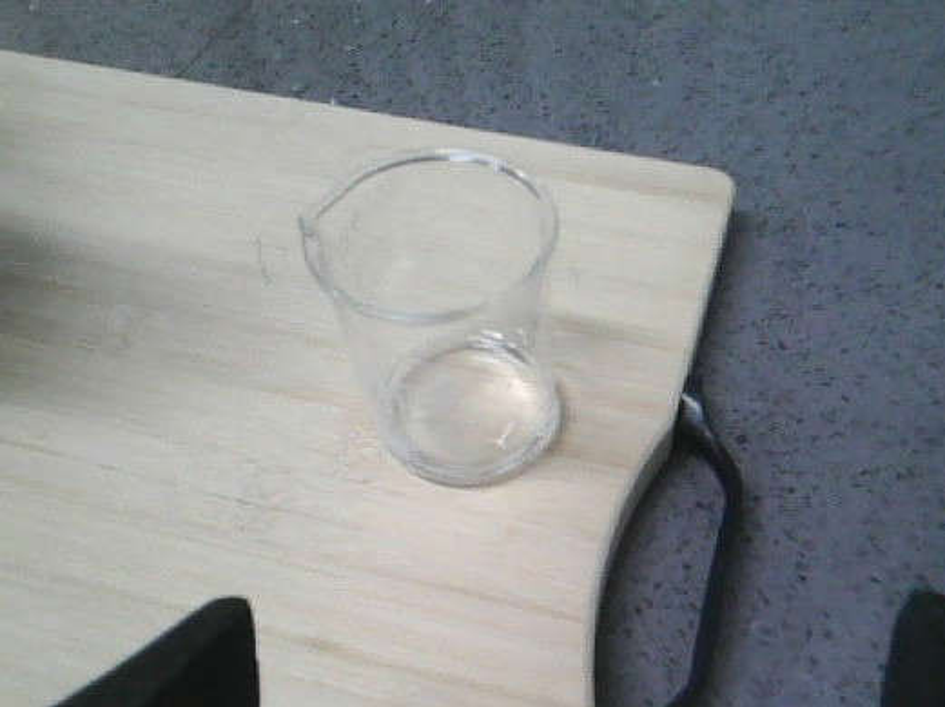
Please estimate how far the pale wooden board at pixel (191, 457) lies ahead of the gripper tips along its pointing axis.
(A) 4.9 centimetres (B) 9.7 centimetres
(B)
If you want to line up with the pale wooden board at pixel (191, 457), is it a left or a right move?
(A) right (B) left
(B)
